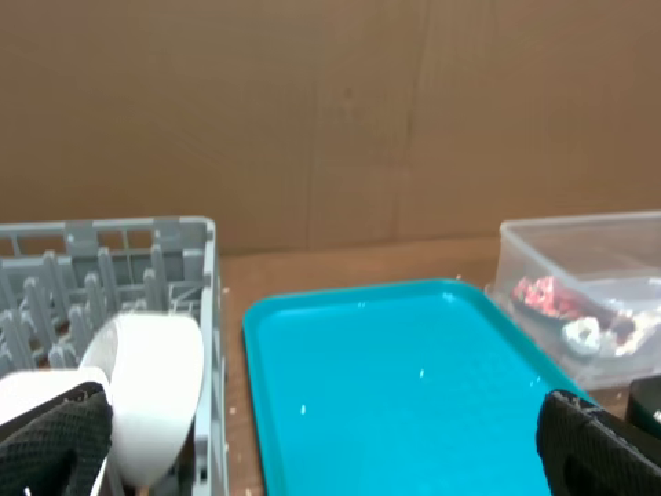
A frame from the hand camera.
> Is the teal tray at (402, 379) on the left or right of the gripper as seen in the photo?
Right.
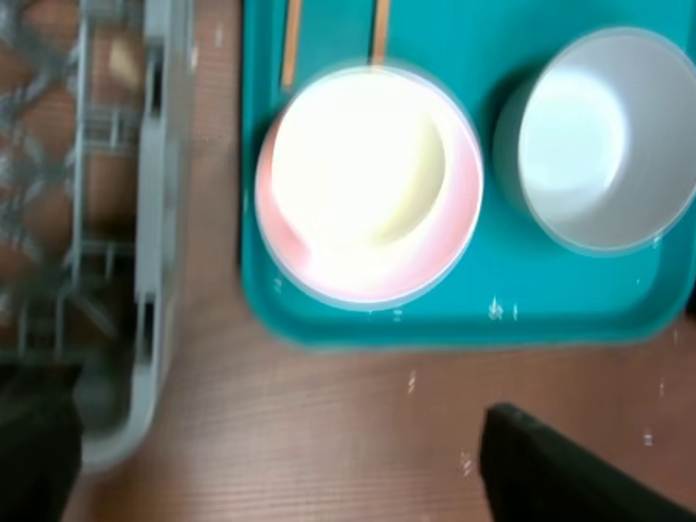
> Is the small pink bowl at (410, 264) on the left or right of the gripper as seen in the photo?
Right.
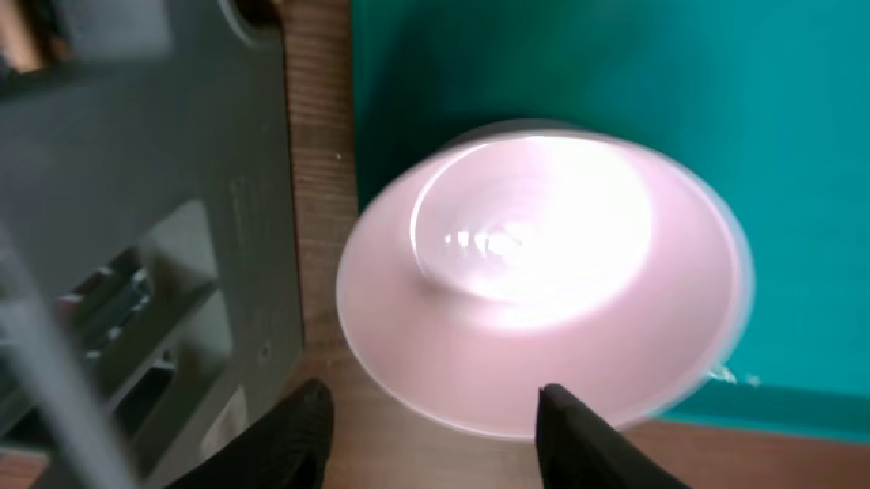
> Is the small pink bowl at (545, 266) on the left or right of the gripper as seen in the photo?
Right.
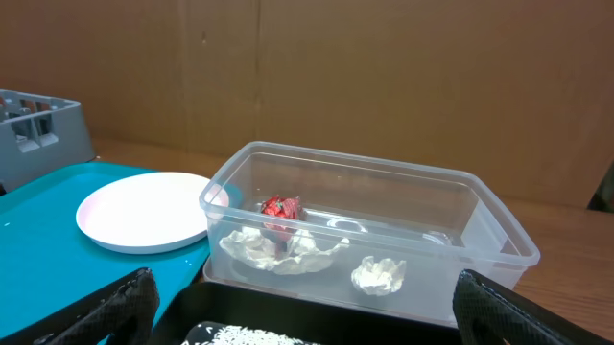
> Is the teal tray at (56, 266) on the left or right of the gripper as seen in the photo?
Left.
